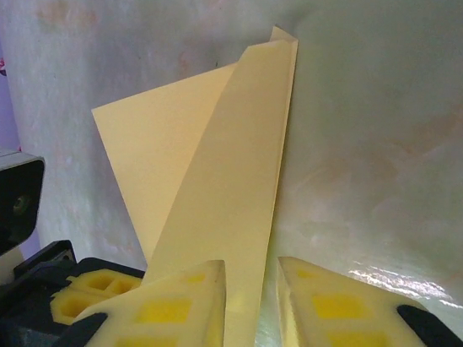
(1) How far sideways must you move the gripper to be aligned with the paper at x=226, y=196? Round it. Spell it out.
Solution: left one centimetre
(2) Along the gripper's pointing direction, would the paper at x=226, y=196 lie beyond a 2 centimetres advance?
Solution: yes
